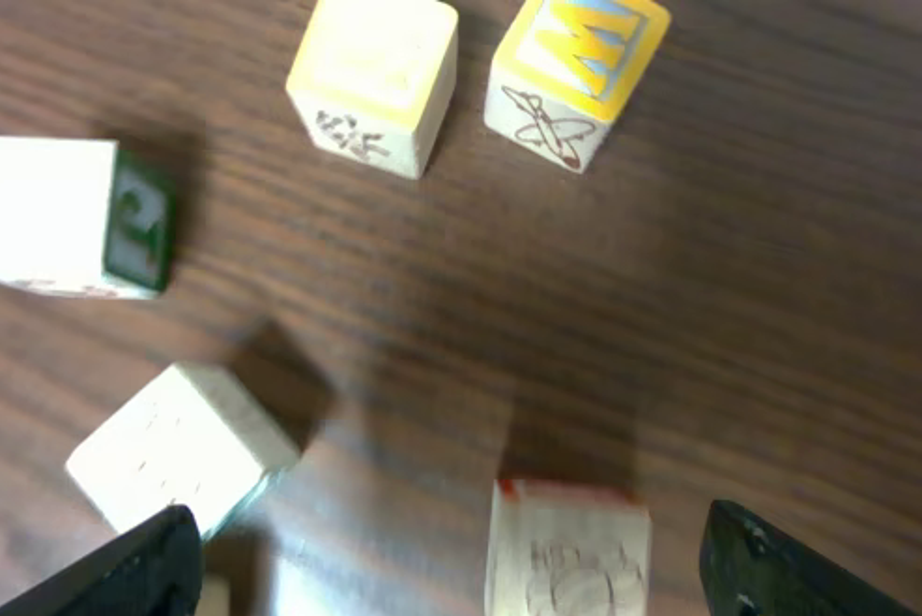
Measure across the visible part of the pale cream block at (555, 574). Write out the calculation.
Physical size ~ 3.2 cm
Opposite edges: (487, 570), (647, 581)
Apparent size = sqrt((647 - 487)**2 + (581 - 570)**2) = 160 px
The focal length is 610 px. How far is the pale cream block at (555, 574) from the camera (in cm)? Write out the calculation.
Distance from the camera = focal length * physical size / apparent size = 610 * 3.2 / 160 = 12.2 cm
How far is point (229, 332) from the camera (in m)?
0.155
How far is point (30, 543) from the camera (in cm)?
15.0
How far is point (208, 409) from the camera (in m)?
0.124
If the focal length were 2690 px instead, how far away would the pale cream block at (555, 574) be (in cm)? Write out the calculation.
Distance from the camera = focal length * physical size / apparent size = 2690 * 3.2 / 160 = 53.8 cm
